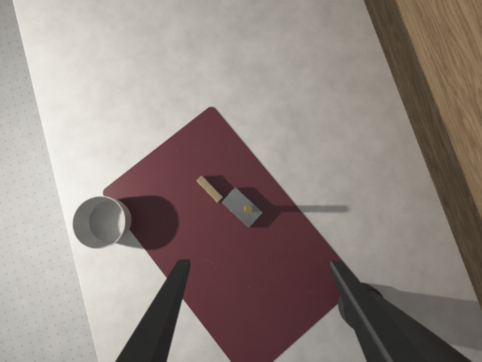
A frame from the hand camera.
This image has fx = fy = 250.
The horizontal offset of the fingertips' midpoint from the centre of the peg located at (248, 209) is 2.6 cm.
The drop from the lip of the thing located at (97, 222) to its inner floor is 4.1 cm.
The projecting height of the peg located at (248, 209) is 5.8 cm.
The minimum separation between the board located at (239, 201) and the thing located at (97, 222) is 18.5 cm.
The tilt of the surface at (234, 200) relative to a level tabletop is 0°.
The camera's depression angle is 84°.
